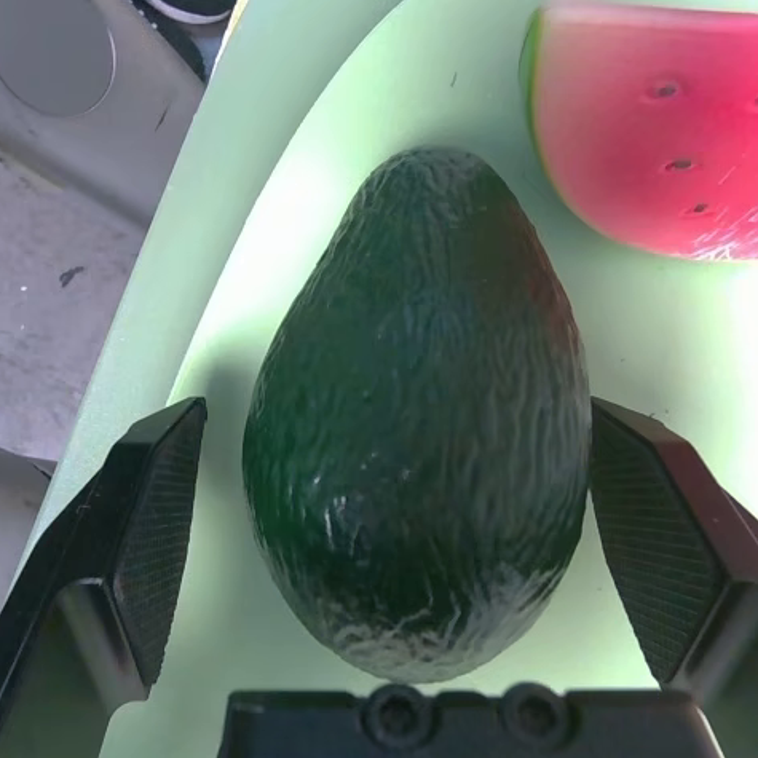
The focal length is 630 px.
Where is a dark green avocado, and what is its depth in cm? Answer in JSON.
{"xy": [417, 407], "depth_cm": 9.3}
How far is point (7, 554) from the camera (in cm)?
30.8
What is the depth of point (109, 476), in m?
0.098
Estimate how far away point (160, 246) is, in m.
0.138
